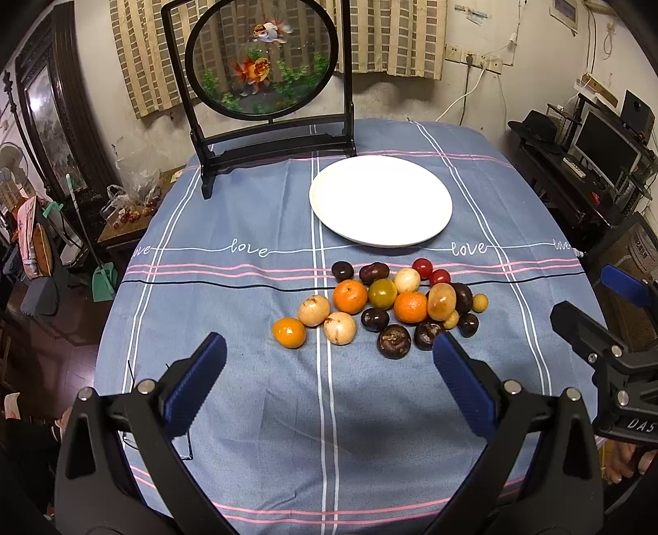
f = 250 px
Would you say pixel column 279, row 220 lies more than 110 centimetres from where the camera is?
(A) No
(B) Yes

A

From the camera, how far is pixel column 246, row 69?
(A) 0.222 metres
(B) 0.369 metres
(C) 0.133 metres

B

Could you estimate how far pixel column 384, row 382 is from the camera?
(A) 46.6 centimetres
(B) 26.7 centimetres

B

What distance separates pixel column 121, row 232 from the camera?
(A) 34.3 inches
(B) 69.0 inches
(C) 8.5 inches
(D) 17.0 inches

A

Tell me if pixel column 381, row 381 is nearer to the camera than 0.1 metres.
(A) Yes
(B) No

B

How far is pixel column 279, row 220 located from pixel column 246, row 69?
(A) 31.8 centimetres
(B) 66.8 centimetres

A

